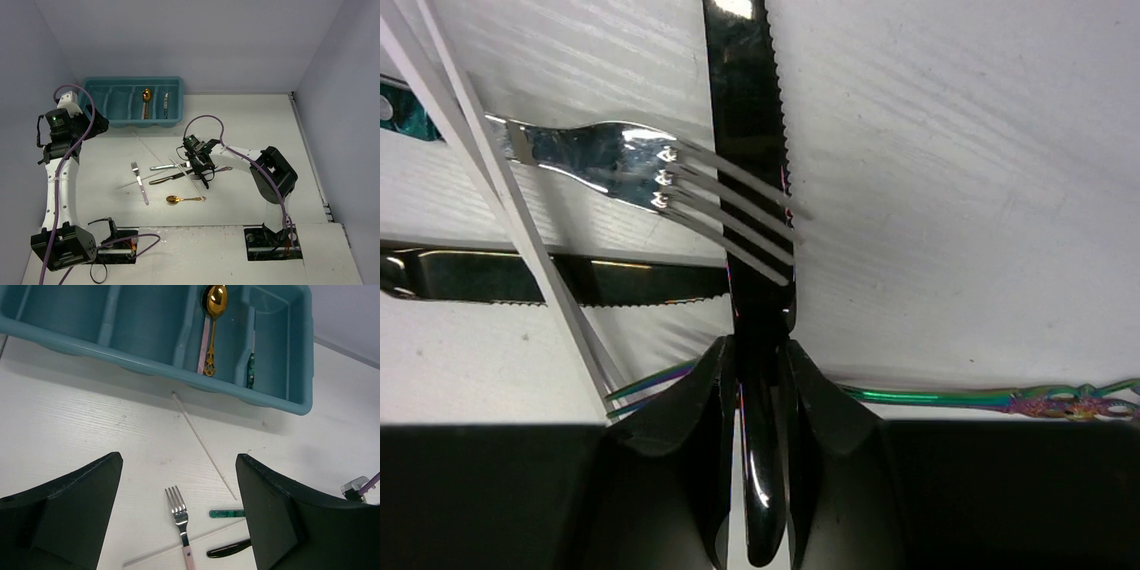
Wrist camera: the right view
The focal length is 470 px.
**Question:** Find the distance between pixel 734,126 and the camera. Answer in cm. A rough figure will do. Say it as you would aloud.
**Answer:** twelve centimetres

**Question:** How much distance lies between the iridescent fork at 972,397 and the silver fork at 653,168, point to point? Answer in cm. A rough figure will do. Say it as you would aloud.
**Answer:** thirteen centimetres

**Question:** Depth-wise, which is further back, the iridescent fork at 972,397 or the silver fork at 653,168?
**Answer:** the iridescent fork

**Question:** How much distance separates the camera from the black knife at 747,113? Answer in cm. A rough figure will do. Say it as you would aloud.
**Answer:** twelve centimetres

**Question:** What's the distance from my viewpoint to pixel 1044,113? Answer in cm. A rough figure will do. Say it as you would aloud.
**Answer:** thirteen centimetres

**Question:** Let me check the distance from pixel 734,126 to pixel 480,232. Answer in cm. A rough figure will do. Say it as you would aloud.
**Answer:** eight centimetres

